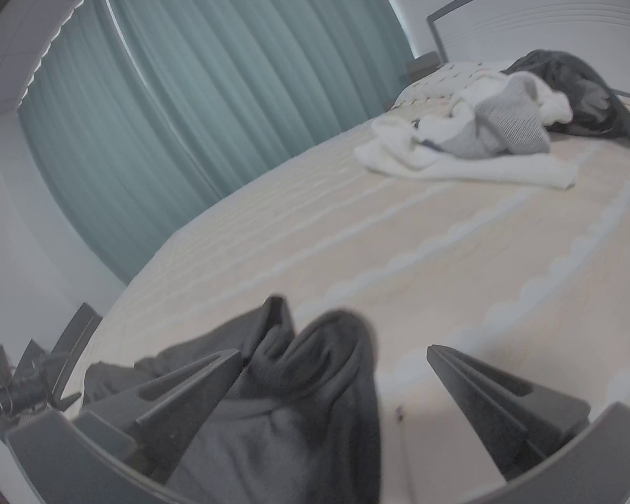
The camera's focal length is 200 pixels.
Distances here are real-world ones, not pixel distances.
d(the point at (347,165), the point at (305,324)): 37 cm
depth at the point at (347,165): 42 cm
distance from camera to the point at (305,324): 15 cm
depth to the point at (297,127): 122 cm
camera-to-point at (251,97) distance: 108 cm
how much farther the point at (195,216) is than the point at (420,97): 83 cm
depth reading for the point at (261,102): 111 cm
